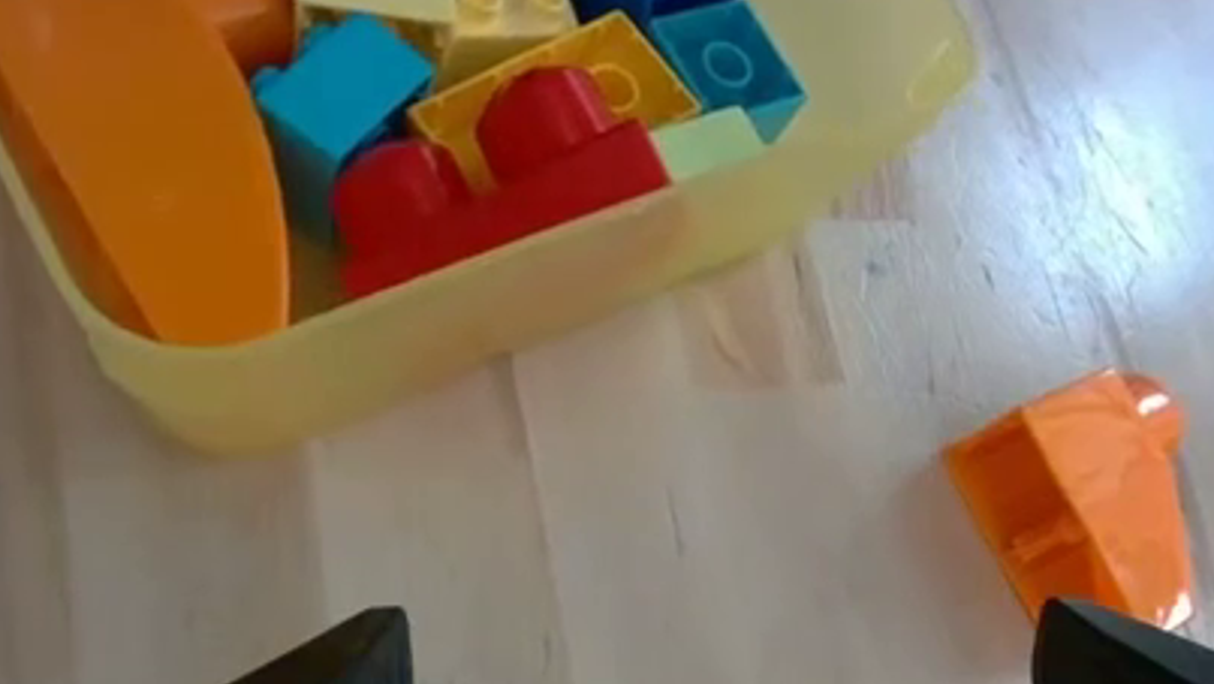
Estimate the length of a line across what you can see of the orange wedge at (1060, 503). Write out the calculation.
Real size ~ 5.0 cm
Opposite edges: (969, 509), (1179, 496)
Size in the image = sqrt((1179 - 969)**2 + (509 - 496)**2) = 210 px
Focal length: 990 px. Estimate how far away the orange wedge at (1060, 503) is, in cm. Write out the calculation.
Distance from the camera = focal length * real size / size in the image = 990 * 5.0 / 210 = 23.6 cm
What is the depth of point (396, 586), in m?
0.199
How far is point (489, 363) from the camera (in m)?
0.220
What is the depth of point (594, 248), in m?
0.176
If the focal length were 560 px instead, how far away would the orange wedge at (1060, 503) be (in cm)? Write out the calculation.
Distance from the camera = focal length * real size / size in the image = 560 * 5.0 / 210 = 13.3 cm
